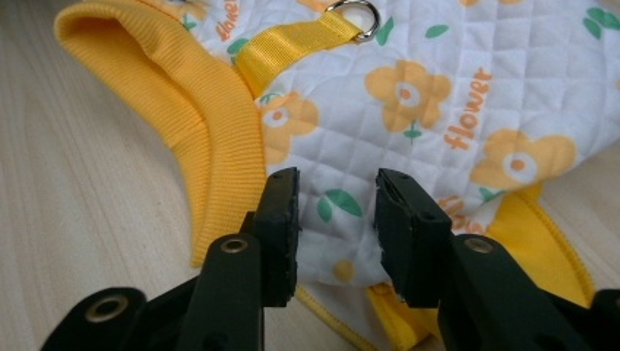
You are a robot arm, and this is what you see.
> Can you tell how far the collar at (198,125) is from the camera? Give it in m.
0.109
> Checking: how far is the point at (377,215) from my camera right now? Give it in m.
0.090
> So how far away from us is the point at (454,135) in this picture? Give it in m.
0.119
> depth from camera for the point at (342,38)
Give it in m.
0.109
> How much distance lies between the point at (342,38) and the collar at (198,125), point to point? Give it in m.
0.058
